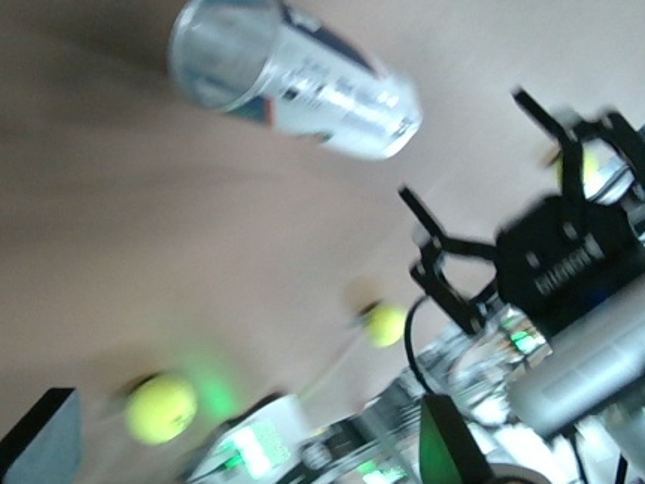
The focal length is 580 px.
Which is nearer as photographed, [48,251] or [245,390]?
[48,251]

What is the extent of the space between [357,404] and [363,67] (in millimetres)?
1242

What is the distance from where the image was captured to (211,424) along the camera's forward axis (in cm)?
87.6

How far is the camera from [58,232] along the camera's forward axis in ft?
1.25

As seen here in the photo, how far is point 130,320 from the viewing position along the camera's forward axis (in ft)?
1.70

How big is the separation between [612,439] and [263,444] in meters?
0.65

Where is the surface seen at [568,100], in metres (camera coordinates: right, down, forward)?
(0.372, -0.215, 0.889)

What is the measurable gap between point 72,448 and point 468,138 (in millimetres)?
665

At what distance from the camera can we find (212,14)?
31.5cm

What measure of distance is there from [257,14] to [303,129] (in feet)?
0.27

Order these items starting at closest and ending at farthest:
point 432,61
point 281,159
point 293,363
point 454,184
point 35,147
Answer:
point 35,147, point 281,159, point 432,61, point 454,184, point 293,363

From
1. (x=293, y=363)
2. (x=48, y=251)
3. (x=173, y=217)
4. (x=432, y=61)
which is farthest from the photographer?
(x=293, y=363)

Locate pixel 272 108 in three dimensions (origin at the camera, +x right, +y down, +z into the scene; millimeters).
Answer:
(-29, -77, 327)

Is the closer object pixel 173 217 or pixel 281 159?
pixel 173 217

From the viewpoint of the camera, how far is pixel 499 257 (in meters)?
0.41

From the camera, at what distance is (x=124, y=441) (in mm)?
705

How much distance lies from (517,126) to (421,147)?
23.4cm

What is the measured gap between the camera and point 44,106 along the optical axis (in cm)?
30.4

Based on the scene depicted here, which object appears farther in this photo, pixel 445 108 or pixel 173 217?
pixel 445 108

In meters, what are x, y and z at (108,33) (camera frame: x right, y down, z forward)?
(-0.115, -0.112, 0.298)

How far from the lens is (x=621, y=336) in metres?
0.33

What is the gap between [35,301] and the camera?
414 mm

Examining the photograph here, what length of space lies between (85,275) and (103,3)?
219 millimetres
